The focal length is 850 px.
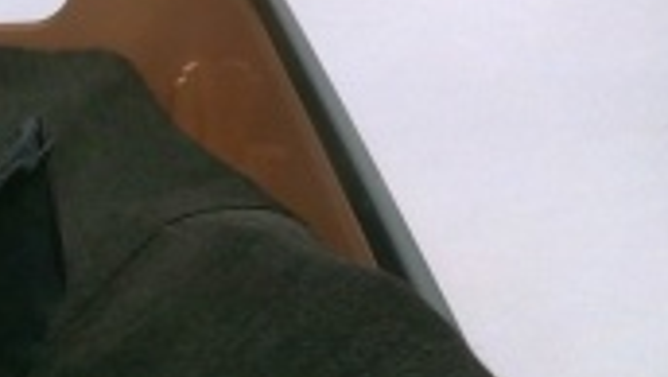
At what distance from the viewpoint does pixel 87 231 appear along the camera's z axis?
0.199 meters

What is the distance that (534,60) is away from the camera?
39.0 centimetres

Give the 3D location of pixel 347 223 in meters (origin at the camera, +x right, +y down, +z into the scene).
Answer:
(0.003, 0.007, 0.183)

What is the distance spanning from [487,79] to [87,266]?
23.3 centimetres

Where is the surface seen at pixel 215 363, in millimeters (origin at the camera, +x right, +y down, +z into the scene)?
(-13, 19, 98)

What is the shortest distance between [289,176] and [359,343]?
0.129 meters

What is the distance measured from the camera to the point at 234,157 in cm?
26.0

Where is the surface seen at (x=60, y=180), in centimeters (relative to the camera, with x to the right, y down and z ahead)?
(-6.9, -0.2, 21.6)

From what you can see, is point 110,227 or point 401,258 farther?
point 110,227

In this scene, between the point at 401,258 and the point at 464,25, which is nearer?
the point at 401,258

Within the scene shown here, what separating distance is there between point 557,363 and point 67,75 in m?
0.170

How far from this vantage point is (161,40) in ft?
0.904

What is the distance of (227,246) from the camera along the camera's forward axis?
116mm

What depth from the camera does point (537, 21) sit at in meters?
0.418

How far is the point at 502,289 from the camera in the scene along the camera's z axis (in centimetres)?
28.1

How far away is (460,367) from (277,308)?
0.022 meters

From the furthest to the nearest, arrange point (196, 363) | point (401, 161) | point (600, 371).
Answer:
point (401, 161) > point (600, 371) > point (196, 363)

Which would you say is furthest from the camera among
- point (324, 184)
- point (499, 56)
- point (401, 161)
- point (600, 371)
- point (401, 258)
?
point (499, 56)

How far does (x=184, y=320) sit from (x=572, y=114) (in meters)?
0.285

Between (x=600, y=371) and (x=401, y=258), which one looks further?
(x=600, y=371)

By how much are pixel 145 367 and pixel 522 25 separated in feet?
1.135

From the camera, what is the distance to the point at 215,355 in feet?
0.325

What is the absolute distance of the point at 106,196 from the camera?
0.211 m
